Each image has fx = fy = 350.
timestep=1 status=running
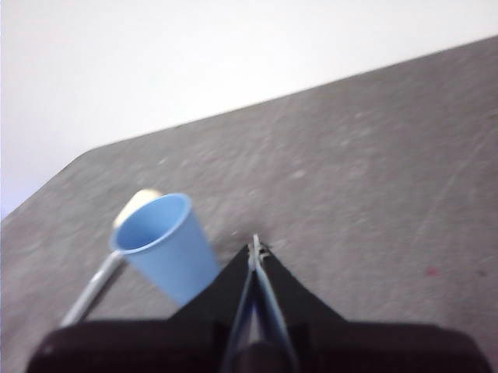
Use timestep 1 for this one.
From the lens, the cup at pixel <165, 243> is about 0.309m away.
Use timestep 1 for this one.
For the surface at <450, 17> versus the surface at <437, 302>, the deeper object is the surface at <450, 17>.
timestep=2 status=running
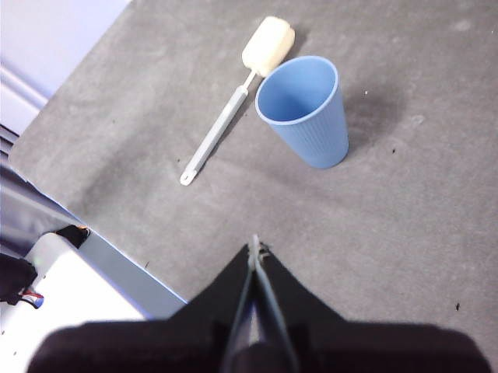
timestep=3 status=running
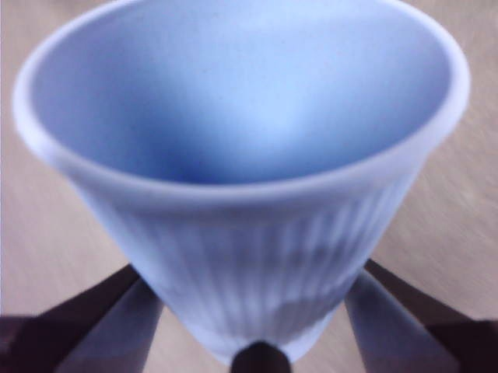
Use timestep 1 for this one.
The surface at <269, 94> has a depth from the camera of 0.779m.
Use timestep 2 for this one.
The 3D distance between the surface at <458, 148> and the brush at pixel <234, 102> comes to 0.291m.
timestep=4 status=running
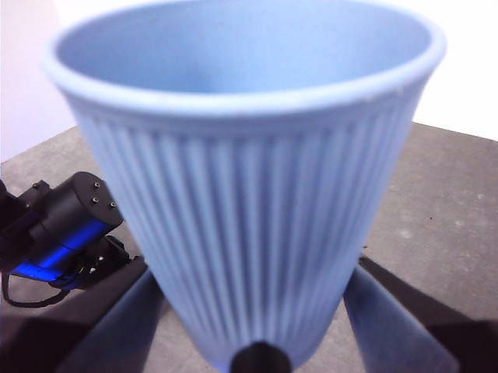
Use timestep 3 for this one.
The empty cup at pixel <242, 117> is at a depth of 0.120m.
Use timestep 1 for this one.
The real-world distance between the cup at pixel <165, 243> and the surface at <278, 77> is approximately 0.537m.
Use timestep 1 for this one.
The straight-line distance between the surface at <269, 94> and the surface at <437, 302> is 0.592m.
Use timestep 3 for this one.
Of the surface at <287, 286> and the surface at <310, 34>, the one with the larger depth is the surface at <310, 34>.
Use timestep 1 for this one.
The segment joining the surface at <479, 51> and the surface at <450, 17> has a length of 0.078m.
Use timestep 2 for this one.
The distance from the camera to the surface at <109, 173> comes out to 0.580m.
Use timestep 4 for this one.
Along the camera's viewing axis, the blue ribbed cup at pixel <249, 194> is 0.058m out.
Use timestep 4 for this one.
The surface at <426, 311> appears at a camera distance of 0.086m.
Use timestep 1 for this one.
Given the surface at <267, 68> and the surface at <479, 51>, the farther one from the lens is the surface at <267, 68>.
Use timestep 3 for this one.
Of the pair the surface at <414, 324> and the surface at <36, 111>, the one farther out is the surface at <414, 324>.
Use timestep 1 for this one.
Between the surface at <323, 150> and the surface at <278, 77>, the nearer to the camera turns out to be the surface at <323, 150>.
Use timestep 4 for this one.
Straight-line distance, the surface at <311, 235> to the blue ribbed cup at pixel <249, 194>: 0.017m.
